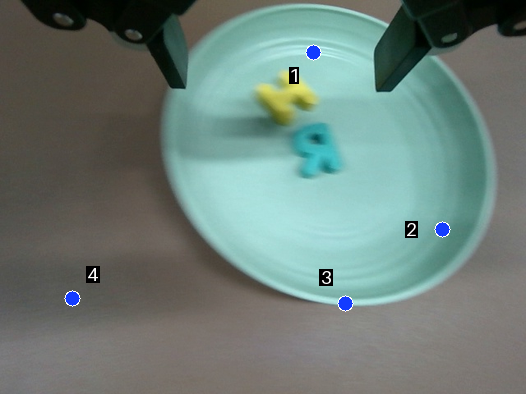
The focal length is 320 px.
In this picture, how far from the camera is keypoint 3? 0.154m
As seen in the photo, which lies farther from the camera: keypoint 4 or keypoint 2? Keypoint 2
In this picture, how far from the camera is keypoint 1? 0.234m
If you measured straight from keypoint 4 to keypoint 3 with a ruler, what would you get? 0.140m
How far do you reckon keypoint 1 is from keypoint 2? 0.150m
